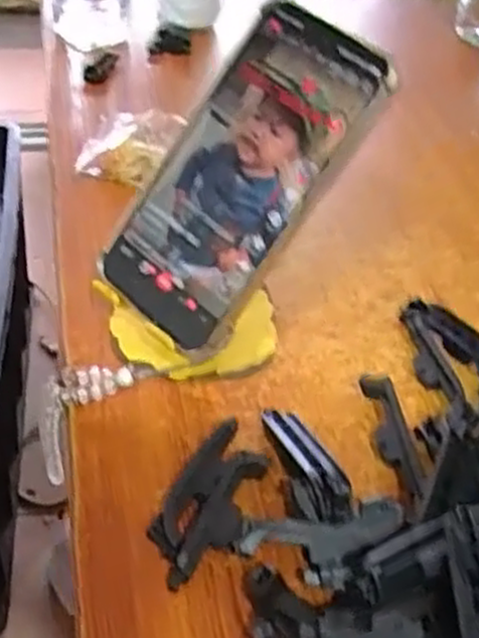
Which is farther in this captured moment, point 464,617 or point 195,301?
point 195,301

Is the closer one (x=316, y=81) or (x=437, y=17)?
(x=316, y=81)

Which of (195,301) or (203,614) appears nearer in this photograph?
(203,614)

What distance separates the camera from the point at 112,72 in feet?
2.125

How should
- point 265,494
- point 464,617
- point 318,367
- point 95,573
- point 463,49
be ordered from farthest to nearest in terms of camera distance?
point 463,49, point 318,367, point 265,494, point 95,573, point 464,617

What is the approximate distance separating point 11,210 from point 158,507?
72.9 cm

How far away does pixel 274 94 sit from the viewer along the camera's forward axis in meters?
0.379

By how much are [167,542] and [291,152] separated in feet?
0.604

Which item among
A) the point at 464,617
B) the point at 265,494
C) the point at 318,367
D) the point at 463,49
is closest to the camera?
the point at 464,617

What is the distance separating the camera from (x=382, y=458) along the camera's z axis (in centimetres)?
39.7

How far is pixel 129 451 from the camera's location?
384mm

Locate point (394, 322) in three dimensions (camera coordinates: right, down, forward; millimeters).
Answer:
(91, 2, 472)

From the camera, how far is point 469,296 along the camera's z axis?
0.493 metres

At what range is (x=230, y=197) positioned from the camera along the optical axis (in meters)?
0.384

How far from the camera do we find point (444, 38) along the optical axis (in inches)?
31.83

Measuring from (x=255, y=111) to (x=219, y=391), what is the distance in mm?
144

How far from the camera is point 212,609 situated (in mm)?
335

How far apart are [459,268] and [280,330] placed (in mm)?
132

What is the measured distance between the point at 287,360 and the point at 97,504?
0.438ft

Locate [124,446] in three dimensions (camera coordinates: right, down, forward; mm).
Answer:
(-55, 60, 385)

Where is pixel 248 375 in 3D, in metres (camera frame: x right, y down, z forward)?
(0.004, 0.030, 0.430)

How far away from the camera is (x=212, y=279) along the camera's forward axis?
15.27 inches

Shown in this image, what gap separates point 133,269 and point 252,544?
146 millimetres
